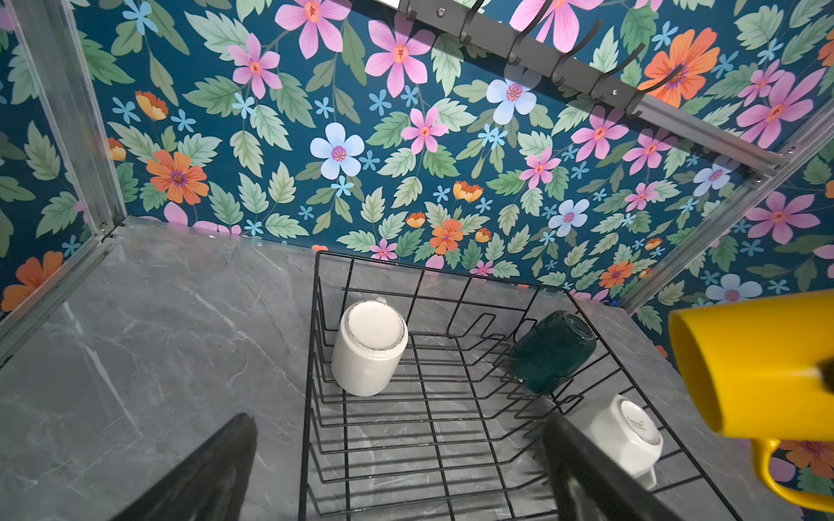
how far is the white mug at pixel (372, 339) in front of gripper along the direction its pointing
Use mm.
About 196 millimetres, forward only.

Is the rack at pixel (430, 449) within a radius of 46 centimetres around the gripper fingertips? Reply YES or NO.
YES.

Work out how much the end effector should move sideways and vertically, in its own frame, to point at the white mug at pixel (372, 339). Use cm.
The gripper should go 3.6 centimetres left and 13.5 centimetres down.

